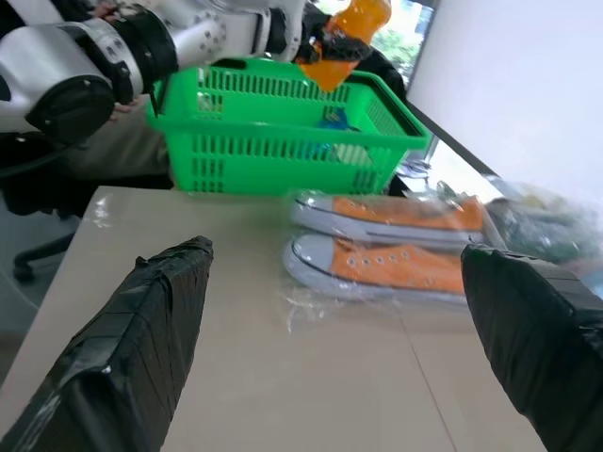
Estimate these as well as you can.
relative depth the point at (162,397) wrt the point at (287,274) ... -369 mm
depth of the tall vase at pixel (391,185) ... not in the image
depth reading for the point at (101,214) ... 467 mm
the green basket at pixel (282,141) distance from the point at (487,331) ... 433 mm
